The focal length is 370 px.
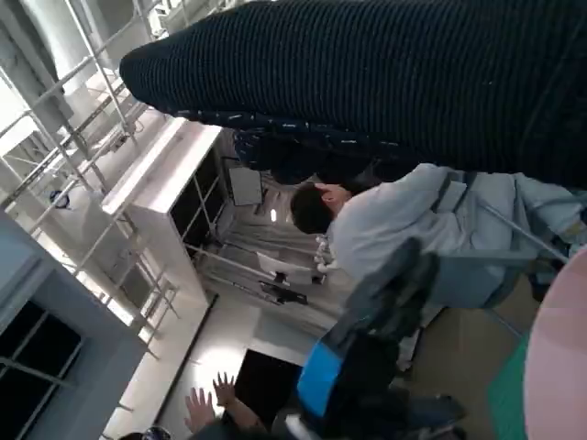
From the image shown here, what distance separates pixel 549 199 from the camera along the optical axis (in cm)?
120.5

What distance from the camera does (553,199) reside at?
1201 millimetres

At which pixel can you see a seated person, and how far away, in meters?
[413, 228], 1.264 meters

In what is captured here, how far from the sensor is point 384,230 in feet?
4.168

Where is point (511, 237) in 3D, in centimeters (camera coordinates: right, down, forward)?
(69.5, 6.1, 116.6)

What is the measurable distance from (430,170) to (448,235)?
9.18 inches

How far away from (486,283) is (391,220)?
14.72 inches

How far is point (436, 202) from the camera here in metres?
1.387

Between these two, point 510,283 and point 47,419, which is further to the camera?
point 47,419

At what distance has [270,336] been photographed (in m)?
4.552

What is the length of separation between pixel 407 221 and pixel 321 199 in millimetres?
385

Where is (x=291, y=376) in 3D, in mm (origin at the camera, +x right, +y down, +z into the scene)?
(-14, 1617, 3774)

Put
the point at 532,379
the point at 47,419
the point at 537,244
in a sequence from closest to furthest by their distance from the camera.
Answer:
the point at 532,379 → the point at 537,244 → the point at 47,419

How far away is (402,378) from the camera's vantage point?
3.944m

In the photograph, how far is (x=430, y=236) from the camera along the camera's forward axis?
1253 millimetres

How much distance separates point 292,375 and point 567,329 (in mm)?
3817

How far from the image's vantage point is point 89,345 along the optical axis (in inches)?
123.48

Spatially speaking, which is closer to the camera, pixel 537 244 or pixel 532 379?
pixel 532 379
